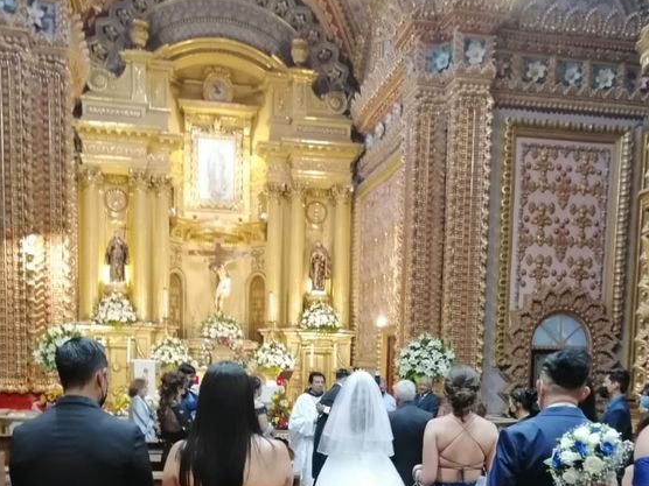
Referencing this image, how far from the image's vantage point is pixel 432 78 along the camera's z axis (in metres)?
10.8

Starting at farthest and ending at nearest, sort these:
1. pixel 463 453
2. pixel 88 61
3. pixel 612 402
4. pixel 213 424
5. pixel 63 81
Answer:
pixel 88 61 > pixel 63 81 > pixel 612 402 > pixel 463 453 > pixel 213 424

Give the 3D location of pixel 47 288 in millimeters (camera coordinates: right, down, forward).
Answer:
(-4204, 690, 9207)

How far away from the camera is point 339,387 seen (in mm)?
5978

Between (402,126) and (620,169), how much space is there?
4029 mm

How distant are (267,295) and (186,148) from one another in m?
4.51

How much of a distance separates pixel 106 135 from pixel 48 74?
17.3 feet

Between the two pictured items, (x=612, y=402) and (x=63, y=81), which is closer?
(x=612, y=402)

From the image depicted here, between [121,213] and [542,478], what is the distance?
46.6ft

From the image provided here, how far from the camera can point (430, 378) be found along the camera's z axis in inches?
368

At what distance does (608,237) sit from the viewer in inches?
429

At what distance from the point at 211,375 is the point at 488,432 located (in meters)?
1.97

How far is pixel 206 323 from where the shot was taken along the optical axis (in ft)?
51.3

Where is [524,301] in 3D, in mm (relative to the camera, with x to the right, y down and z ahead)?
(3427, 1000, 10555)

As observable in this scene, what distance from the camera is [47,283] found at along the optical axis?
9200mm

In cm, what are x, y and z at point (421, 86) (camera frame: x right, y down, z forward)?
(171, -274, 1079)

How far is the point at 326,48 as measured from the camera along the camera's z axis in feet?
55.0

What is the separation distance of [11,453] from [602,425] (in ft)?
7.62

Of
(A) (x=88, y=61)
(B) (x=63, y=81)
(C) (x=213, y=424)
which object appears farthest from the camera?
(A) (x=88, y=61)

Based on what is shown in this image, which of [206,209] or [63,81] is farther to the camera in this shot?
[206,209]

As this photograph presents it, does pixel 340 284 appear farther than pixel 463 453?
Yes

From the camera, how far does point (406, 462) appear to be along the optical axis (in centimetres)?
502

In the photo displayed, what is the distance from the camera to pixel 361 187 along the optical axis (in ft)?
53.3
